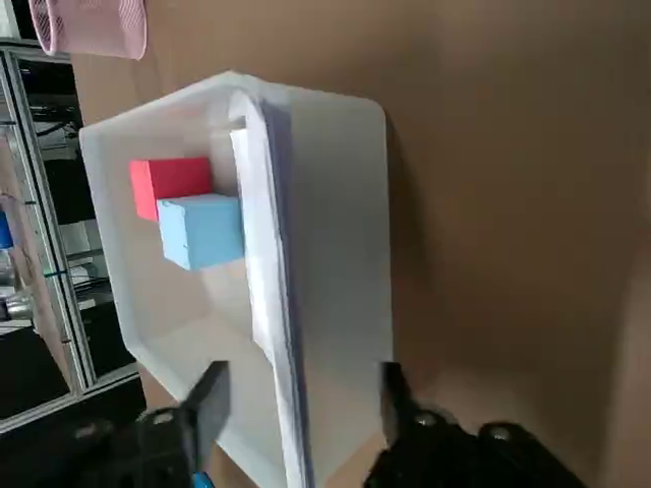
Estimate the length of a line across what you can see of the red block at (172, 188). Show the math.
Physical span ≈ 8.3 cm
Edges: (134, 191), (212, 186)
Span in pixels = √((212 − 134)² + (191 − 186)²) = 78 px
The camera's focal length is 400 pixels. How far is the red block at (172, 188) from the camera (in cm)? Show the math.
Distance = focal length × physical span / span in pixels = 400 × 8.3 / 78 = 42.6 cm
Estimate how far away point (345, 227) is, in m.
0.220
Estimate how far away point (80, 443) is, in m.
0.094
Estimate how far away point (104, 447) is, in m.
0.099
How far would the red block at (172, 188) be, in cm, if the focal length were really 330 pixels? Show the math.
Distance = focal length × physical span / span in pixels = 330 × 8.3 / 78 = 35.1 cm
